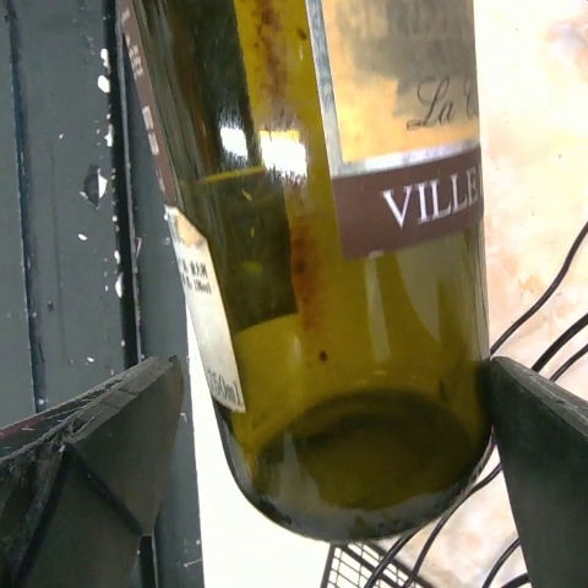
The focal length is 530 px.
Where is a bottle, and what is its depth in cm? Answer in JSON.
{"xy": [311, 115], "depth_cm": 9.0}
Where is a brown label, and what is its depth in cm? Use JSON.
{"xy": [406, 205], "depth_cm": 9.8}
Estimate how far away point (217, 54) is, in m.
0.088
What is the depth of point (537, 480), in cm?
11.1
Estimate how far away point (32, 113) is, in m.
0.331
